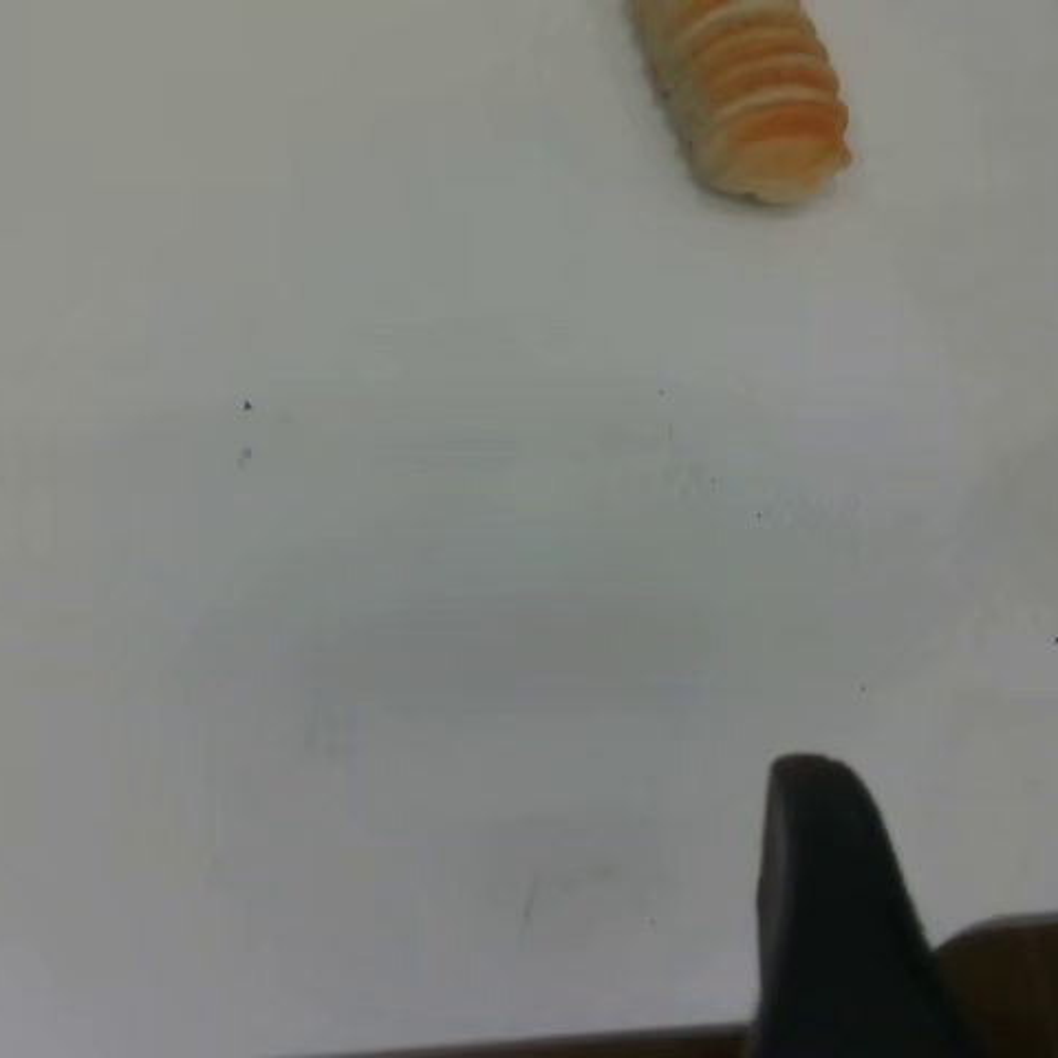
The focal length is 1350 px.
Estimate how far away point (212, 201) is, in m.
0.552
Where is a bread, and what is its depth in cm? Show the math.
Position in the image: (748, 82)
Endpoints: (674, 118), (824, 55)
Span in the image = √((824 − 674)² + (118 − 55)²) = 163 px
Physical span ≈ 6.2 cm
Distance = focal length × physical span / span in the image = 1350 × 6.2 / 163 = 51.3 cm
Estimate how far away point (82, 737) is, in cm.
45.3
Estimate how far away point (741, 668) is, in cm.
45.8
